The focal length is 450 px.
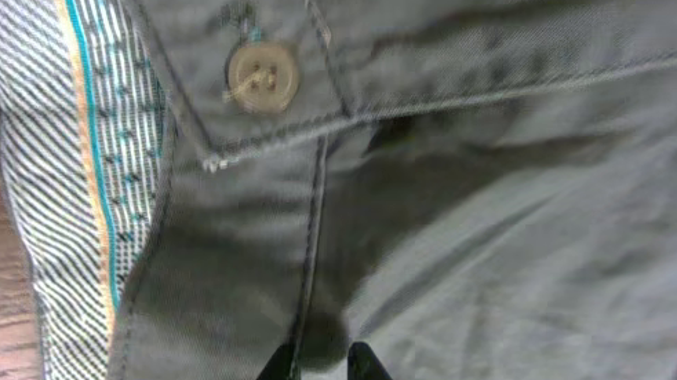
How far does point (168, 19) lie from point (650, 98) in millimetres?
121

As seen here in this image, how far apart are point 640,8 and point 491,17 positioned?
0.132 feet

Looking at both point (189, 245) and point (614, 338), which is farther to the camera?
point (614, 338)

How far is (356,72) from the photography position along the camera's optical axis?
0.334 ft

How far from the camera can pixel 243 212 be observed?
0.360 feet

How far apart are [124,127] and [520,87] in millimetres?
93

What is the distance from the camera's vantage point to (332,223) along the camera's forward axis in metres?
0.115

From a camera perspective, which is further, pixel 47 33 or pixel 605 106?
pixel 605 106

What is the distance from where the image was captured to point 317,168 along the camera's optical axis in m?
0.111

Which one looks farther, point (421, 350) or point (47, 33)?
point (421, 350)

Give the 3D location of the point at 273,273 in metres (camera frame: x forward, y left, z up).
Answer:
(0.113, 0.017, -0.021)

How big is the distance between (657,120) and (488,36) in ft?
0.182

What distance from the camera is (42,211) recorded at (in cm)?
10.0

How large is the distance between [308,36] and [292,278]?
0.191 feet

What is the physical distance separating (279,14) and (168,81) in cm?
2.7

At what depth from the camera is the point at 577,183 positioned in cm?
12.2

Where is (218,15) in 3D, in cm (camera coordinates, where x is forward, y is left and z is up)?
(9.4, 2.5, 3.6)

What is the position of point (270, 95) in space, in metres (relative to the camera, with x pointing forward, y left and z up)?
(0.098, 0.015, 0.020)

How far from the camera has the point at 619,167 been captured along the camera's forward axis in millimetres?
124

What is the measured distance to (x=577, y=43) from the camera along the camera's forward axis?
0.112m

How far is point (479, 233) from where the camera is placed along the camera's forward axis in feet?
0.394
